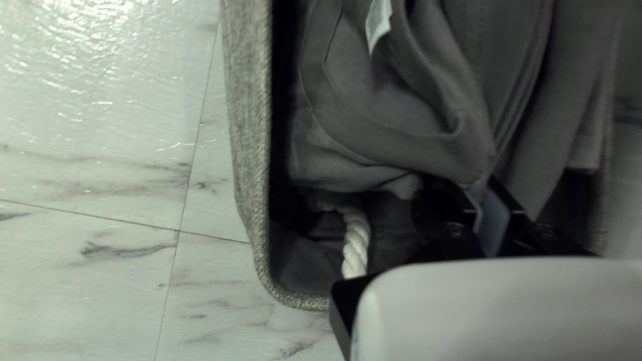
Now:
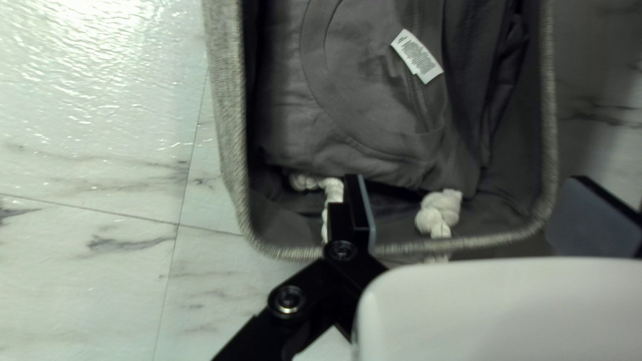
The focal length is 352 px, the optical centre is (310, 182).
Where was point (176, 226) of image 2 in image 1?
[176, 232]
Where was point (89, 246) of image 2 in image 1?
[83, 253]
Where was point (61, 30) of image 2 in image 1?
[46, 17]
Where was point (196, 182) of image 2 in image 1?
[199, 185]
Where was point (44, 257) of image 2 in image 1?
[35, 265]
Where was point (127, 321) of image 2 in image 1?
[125, 331]
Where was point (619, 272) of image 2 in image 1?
on the gripper
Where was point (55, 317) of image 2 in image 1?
[48, 327]
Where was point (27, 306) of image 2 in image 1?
[19, 315]
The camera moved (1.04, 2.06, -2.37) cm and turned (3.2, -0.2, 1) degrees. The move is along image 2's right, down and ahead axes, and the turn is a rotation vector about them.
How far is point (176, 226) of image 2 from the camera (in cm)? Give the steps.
Match in image 1: (176, 232)
Lens distortion: small
With the camera's turn undone = (176, 232) rotated by (-3.2, 0.2, -1) degrees = (177, 255)
Disparity in y = 255 − 226 = 29 px
Pixels from centre = 255 − 182 = 73 px
Depth = (focal length × move down − pixels from centre × move ahead) / disparity = (352 × 2.06 − 73 × (-2.37)) / 29 = (725.12 − (-173.01)) / 29 = 898.13 / 29 = 31.0 cm
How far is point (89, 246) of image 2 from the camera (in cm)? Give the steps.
Match in image 1: (83, 253)
Lens distortion: small
With the camera's turn undone = (83, 253) rotated by (-3.2, 0.2, -1) degrees = (83, 278)
Disparity in y = 278 − 246 = 32 px
Pixels from centre = 278 − 182 = 96 px
Depth = (focal length × move down − pixels from centre × move ahead) / disparity = (352 × 2.06 − 96 × (-2.37)) / 32 = (725.12 − (-227.52)) / 32 = 952.64 / 32 = 29.8 cm
